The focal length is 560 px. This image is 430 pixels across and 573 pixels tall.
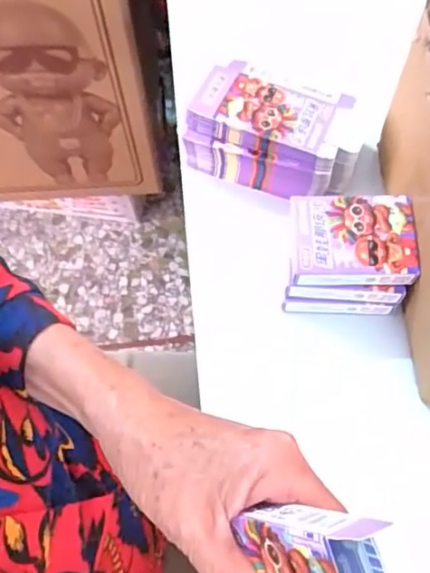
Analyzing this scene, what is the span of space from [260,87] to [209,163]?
7.7 cm

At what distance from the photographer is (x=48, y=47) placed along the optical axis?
0.81 metres

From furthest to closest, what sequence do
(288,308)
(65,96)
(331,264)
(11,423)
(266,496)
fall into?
(65,96), (288,308), (331,264), (11,423), (266,496)

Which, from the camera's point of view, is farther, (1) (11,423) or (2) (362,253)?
(2) (362,253)

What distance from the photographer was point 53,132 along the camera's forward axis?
3.155 ft

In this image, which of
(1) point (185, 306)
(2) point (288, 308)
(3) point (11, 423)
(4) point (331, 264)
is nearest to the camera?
(3) point (11, 423)

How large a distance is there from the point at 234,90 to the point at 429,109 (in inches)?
6.79

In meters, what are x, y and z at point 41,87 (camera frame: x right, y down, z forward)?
(-0.257, -0.294, 0.876)

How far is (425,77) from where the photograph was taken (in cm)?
38.2

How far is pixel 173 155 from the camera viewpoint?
1.31 metres

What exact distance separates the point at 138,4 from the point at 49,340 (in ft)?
3.43

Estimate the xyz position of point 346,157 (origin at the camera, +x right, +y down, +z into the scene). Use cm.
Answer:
(11.0, -10.7, 47.5)

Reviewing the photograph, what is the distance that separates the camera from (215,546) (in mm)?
231

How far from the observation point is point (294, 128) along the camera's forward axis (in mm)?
468

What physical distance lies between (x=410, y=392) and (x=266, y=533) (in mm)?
256

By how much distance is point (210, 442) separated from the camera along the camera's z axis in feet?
0.81

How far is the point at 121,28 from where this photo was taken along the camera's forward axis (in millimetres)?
794

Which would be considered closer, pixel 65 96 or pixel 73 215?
pixel 65 96

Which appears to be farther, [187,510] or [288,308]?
[288,308]

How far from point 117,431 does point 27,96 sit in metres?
0.76

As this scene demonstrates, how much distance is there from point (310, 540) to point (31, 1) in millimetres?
757

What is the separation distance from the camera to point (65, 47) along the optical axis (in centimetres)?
81.3

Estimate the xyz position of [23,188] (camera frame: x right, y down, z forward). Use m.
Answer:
(-0.358, -0.181, 1.091)
